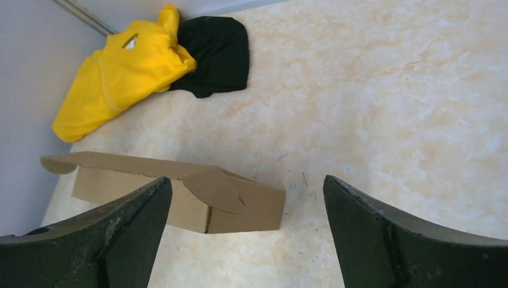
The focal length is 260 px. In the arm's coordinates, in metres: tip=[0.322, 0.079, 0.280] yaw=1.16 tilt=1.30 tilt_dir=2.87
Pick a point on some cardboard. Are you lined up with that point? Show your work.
Cardboard: pixel (223, 203)
Where the gripper would land if lowered vertically: (333, 225)
Gap right in the picture ≈ -0.060 m
Gap up in the picture ≈ 0.002 m
Picture right, in the arm's axes = (cos(yaw), sin(yaw)) = (cos(1.16), sin(1.16)) = (0.399, 0.917)
Picture up, in the arm's axes = (-sin(yaw), cos(yaw)) = (-0.917, 0.399)
Move = gap right · picture right + gap up · picture up = -0.060 · (0.399, 0.917) + 0.002 · (-0.917, 0.399) = (-0.026, -0.054) m
Target = tip + move = (0.322, 0.079) + (-0.026, -0.054) = (0.296, 0.025) m
Length of the move = √((-0.026)² + (-0.054)²) = 0.060 m
Lined up (within 0.02 m)? 0.060 ≥ 0.02, so no
